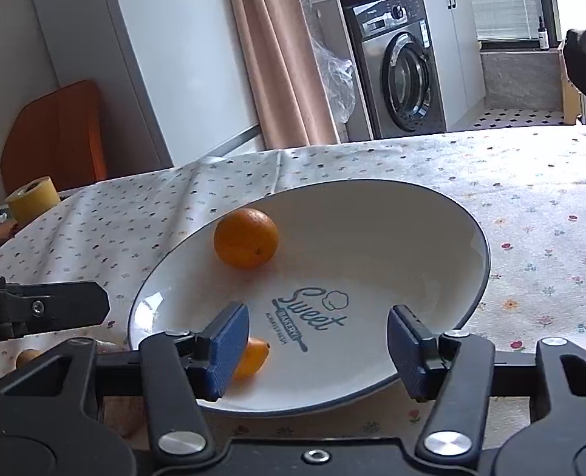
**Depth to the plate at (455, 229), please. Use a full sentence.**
The camera is separated from the plate at (455, 229) by 0.253 m.

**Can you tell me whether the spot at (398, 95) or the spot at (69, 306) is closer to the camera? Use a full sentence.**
In the comparison between the spot at (398, 95) and the spot at (69, 306), the closer to the camera is the spot at (69, 306).

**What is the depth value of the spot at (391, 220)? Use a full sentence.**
The spot at (391, 220) lies at roughly 0.299 m from the camera.

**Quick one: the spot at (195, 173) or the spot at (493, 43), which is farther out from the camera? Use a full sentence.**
Between the spot at (195, 173) and the spot at (493, 43), the one that lies farther from the camera is the spot at (493, 43).

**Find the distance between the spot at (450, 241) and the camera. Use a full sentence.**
The z-distance from the camera to the spot at (450, 241) is 0.251 m.

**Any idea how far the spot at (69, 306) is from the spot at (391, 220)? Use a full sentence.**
Taking depth into account, the spot at (69, 306) and the spot at (391, 220) are 0.210 m apart.

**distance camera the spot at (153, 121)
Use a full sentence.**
The z-distance from the camera to the spot at (153, 121) is 1.067 m.

